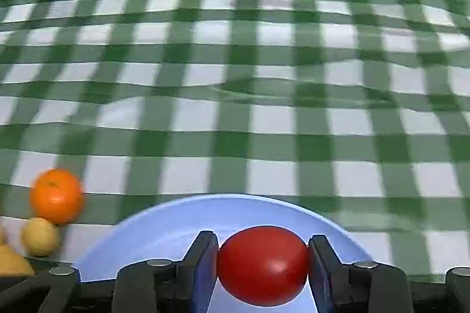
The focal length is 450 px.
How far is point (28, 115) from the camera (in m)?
0.341
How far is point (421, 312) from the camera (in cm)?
8.9
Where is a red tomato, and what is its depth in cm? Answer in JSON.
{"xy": [263, 266], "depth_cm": 13.3}
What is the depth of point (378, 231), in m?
0.282
